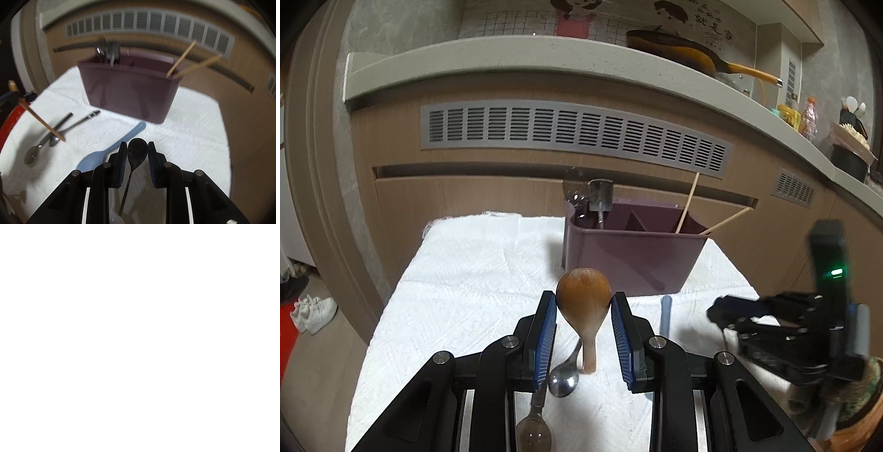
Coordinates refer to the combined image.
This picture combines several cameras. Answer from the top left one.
Need to know if the metal spoon near <137, 154> is further from the camera than the surface at <116, 66>. Answer yes or no.
No

The surface at <170, 109> or the surface at <127, 174>: which one is nearer the camera?
surface at <127, 174>

How far is the blue plastic spoon near <92, 161> from me, looking through this camera? Measure in metres.
0.133

Hey, which is nearer the camera, the surface at <191, 58> or the surface at <138, 96>?
surface at <138, 96>

What's the camera's distance to the surface at <133, 101>? Measure in metres.
0.178

I'd like the distance from the camera to the surface at <87, 85>. Measure in metres.
0.182

